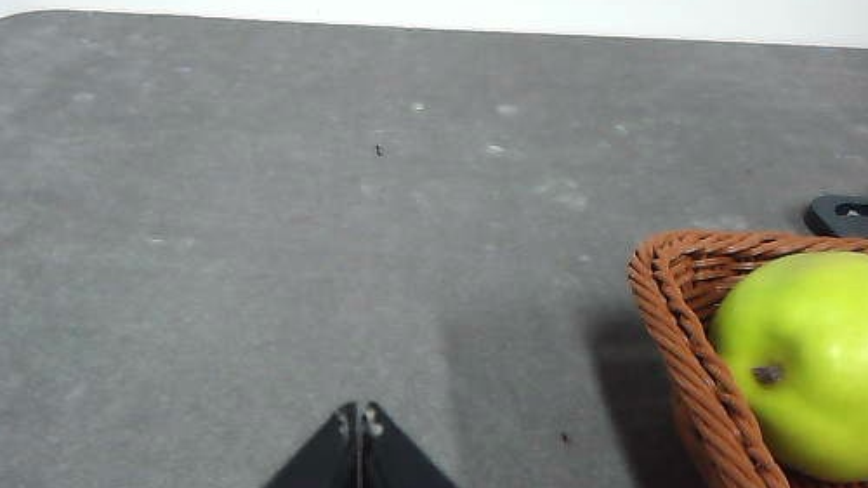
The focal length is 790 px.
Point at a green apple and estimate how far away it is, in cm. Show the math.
Pixel: (808, 330)
Opposite edges: (806, 254), (806, 473)
Apparent size = 473 - 254 = 219 px
True size: about 7.0 cm
Depth = focal length * true size / apparent size = 790 * 7.0 / 219 = 25.3 cm
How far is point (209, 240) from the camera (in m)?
0.407
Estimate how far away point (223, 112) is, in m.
0.551
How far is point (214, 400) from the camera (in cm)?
30.8
